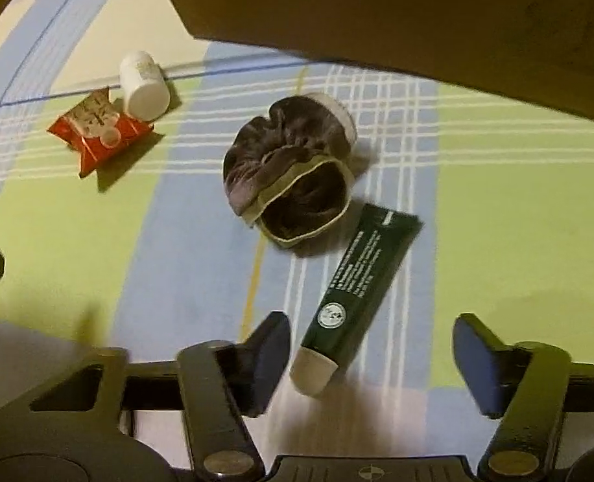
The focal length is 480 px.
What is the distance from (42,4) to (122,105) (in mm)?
290

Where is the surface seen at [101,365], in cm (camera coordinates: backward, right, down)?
(-8.9, -3.9, 2.5)

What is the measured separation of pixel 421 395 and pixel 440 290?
0.137 feet

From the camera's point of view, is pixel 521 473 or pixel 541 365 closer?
pixel 521 473

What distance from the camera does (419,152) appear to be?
0.213 metres

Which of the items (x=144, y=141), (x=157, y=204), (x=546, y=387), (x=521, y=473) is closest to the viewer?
(x=521, y=473)

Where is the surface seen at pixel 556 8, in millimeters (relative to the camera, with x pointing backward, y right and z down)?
(-150, 97, -89)

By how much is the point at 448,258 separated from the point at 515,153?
0.060m

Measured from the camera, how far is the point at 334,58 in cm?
25.8

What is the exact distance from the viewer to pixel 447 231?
0.627ft

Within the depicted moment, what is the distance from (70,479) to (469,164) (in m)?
0.194

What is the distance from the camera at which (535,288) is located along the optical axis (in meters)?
0.169

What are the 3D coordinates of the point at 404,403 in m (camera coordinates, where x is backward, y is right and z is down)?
(-0.165, 0.037, 0.059)

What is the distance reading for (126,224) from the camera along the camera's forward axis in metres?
0.246

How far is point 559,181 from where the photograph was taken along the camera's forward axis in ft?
0.606

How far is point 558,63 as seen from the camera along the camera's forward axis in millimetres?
175

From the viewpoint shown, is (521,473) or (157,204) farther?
(157,204)

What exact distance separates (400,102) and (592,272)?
12.4cm

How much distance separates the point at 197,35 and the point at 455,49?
0.578 ft

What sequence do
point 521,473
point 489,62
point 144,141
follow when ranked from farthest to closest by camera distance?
point 144,141, point 489,62, point 521,473

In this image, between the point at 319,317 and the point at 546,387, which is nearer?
the point at 546,387

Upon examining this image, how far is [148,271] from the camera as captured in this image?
227 mm

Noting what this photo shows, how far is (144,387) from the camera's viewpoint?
8.8 cm
